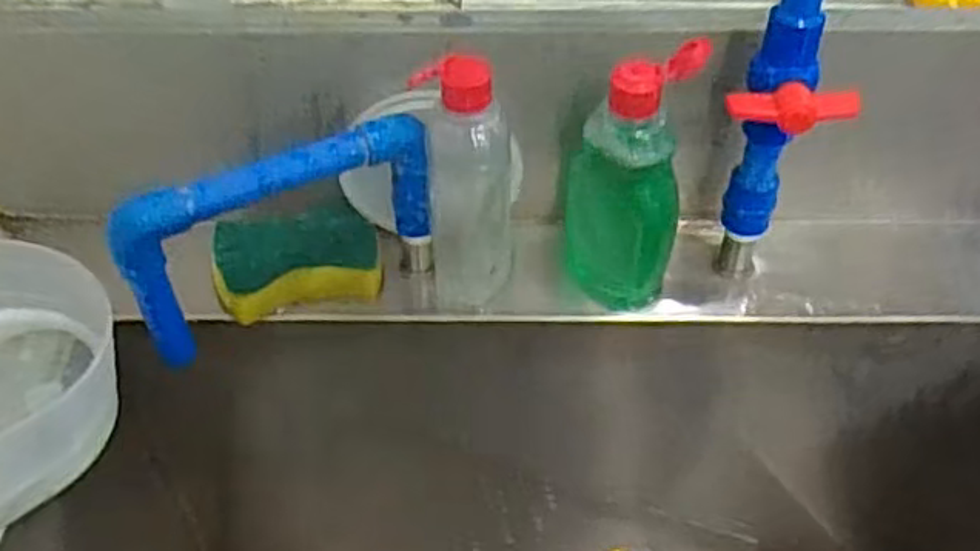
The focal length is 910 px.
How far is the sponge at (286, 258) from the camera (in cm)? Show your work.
Edges: (212, 275), (379, 254)
Physical size ≈ 10.6 cm
Size in pixels = √((379 − 212)² + (275 − 254)²) = 168 px
Depth = focal length × physical size ÷ size in pixels = 910 × 10.6 ÷ 168 = 57.4 cm
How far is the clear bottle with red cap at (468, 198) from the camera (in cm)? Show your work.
Edges: (450, 53), (481, 310)
Physical size ≈ 15.2 cm
Size in pixels = √((481 − 450)² + (310 − 53)²) = 259 px
Depth = focal length × physical size ÷ size in pixels = 910 × 15.2 ÷ 259 = 53.4 cm
